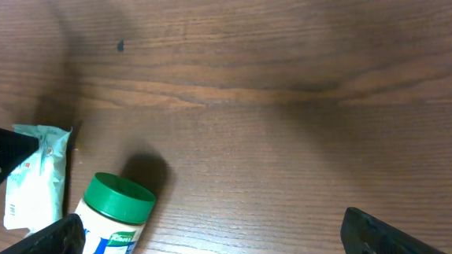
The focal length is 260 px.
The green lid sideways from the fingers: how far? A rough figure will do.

Left 8 cm

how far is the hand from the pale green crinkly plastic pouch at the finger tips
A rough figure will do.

28 cm

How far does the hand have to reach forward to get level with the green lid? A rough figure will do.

11 cm

